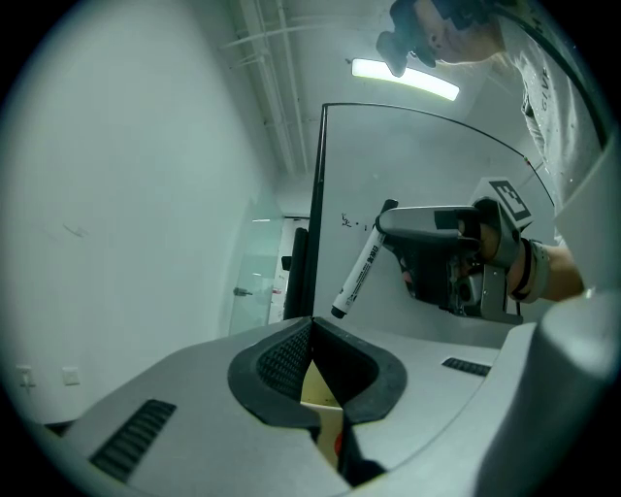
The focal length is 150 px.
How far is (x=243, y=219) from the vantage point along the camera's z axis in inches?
72.60

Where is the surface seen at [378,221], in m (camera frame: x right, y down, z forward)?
(0.070, -0.027, 0.143)

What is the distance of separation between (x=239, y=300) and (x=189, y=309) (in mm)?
705

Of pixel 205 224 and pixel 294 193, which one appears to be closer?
pixel 205 224

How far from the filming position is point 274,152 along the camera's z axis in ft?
8.762

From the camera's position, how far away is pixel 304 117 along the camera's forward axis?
7.055ft

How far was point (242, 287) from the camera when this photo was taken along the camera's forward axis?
1761 millimetres

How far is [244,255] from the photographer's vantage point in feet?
6.069

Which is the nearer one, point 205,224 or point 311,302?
point 311,302

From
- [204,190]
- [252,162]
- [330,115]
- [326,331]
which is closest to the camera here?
[326,331]

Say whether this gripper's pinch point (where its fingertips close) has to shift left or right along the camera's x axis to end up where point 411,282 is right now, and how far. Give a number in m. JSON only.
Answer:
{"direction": "right", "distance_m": 0.111}

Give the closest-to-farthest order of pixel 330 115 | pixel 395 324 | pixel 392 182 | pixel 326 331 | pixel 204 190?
pixel 326 331 < pixel 395 324 < pixel 392 182 < pixel 330 115 < pixel 204 190

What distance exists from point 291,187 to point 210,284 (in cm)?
246.9

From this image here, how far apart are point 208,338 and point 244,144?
2464mm

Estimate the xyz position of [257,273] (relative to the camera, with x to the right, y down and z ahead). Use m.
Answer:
(-0.820, 0.394, 2.128)

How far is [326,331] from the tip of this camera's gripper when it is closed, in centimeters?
2.3

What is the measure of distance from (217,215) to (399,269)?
1.709 metres

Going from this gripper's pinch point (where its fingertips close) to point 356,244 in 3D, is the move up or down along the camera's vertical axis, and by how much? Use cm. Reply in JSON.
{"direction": "up", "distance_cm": 5.9}

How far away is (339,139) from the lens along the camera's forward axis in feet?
1.149

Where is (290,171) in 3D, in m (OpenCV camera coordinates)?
(-0.459, -1.660, 2.963)

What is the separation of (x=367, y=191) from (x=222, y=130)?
6.506ft

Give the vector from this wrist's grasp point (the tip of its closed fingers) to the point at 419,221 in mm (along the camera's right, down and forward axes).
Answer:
(90, -77, 4)

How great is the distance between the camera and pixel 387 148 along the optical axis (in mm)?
322

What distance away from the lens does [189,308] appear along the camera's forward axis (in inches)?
40.47

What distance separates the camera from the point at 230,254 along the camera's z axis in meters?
1.611

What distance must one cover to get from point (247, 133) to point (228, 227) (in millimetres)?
1484

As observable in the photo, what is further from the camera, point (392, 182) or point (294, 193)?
point (294, 193)
